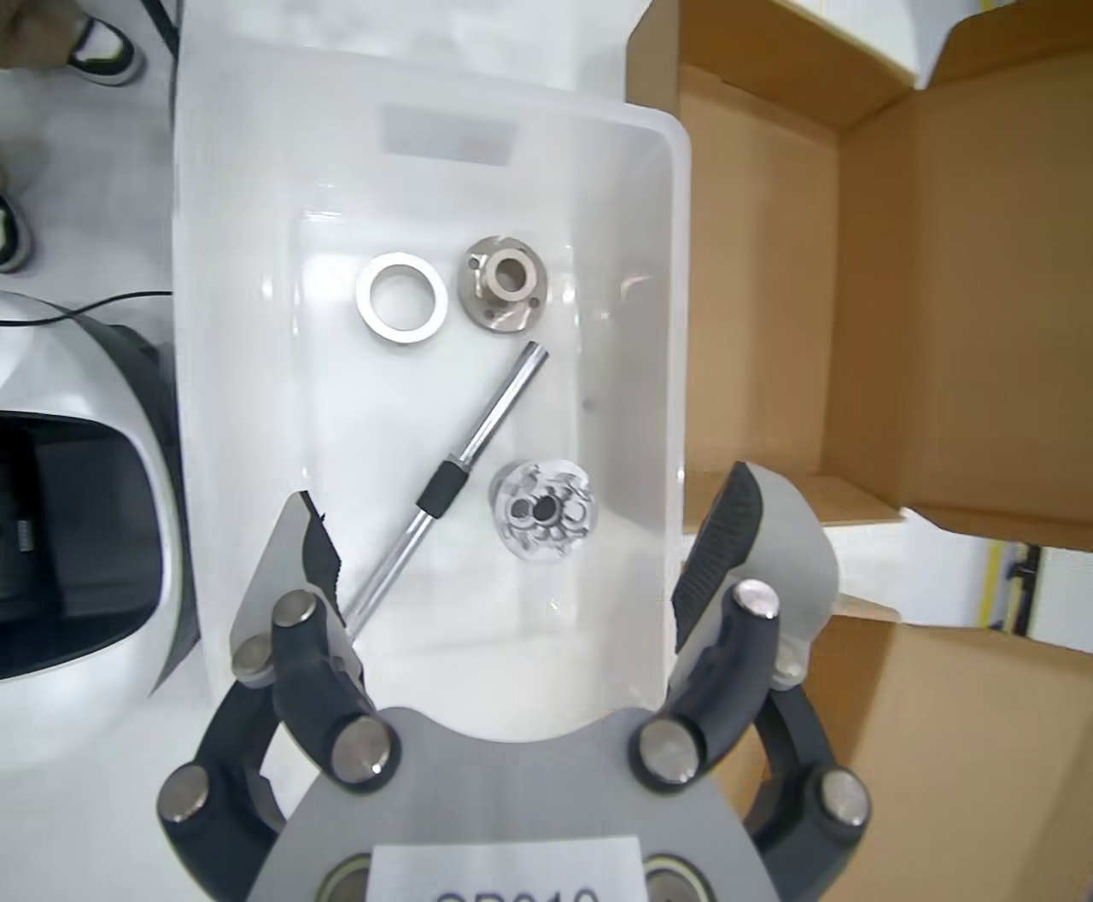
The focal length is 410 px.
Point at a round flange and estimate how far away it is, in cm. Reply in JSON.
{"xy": [502, 277], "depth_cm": 24.7}
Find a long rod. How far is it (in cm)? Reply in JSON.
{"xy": [449, 477], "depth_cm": 24.2}
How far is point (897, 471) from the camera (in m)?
0.284
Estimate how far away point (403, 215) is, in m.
0.232
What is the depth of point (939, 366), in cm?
26.3
